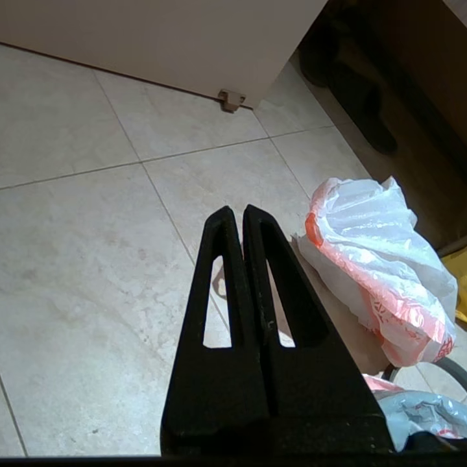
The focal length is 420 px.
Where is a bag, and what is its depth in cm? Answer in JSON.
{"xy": [375, 261], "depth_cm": 49.1}
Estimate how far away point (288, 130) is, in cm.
86.6
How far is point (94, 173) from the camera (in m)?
0.660
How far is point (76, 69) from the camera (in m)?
0.744
